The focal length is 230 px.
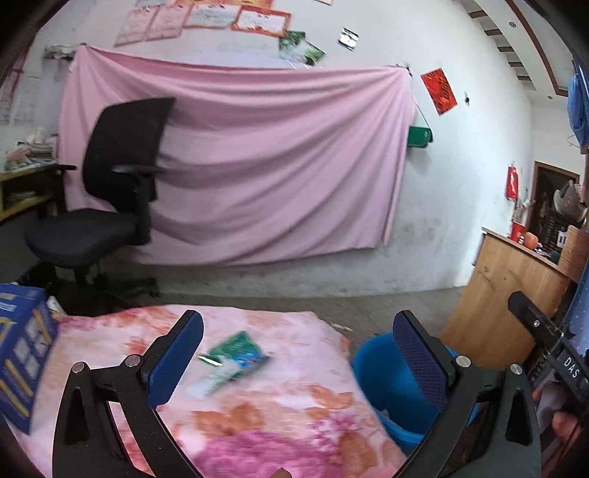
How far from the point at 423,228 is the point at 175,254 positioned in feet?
5.226

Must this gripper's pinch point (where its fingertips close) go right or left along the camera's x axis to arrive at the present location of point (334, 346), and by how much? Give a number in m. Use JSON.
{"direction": "right", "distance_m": 0.064}

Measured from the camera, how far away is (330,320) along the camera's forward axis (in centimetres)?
120.1

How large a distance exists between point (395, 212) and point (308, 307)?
757mm

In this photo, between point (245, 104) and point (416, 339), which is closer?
point (416, 339)

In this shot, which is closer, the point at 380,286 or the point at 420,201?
the point at 420,201

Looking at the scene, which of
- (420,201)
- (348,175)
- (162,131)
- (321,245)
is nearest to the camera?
(162,131)

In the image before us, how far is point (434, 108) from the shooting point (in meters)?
1.137

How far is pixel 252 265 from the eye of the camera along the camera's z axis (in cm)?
119.6

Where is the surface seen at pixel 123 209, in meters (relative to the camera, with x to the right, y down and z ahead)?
(-0.776, -0.174, 0.790)

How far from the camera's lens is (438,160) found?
129.5cm

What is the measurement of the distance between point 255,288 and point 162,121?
975mm

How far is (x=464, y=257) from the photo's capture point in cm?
177.4

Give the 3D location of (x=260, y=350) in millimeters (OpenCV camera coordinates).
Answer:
(-50, 148, 298)

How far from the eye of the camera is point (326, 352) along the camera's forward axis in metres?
0.313

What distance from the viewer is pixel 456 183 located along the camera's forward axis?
1420 mm

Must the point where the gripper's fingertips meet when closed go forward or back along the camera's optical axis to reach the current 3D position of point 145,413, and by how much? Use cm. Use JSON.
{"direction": "back", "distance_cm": 9.3}

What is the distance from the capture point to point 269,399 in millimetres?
218

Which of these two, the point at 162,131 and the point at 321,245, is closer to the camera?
the point at 162,131

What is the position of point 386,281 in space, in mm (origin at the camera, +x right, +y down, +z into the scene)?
(655, 242, 1530)

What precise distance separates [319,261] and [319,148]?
63.4 cm

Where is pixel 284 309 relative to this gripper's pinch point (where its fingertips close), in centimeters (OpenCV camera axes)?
(-6.0, 31.0, 109.8)

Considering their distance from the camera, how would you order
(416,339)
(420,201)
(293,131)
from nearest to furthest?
(416,339) < (293,131) < (420,201)

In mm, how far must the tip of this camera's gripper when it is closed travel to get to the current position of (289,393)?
171

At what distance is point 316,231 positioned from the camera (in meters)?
1.145

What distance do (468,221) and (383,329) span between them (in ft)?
4.476

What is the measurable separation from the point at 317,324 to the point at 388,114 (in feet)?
3.864
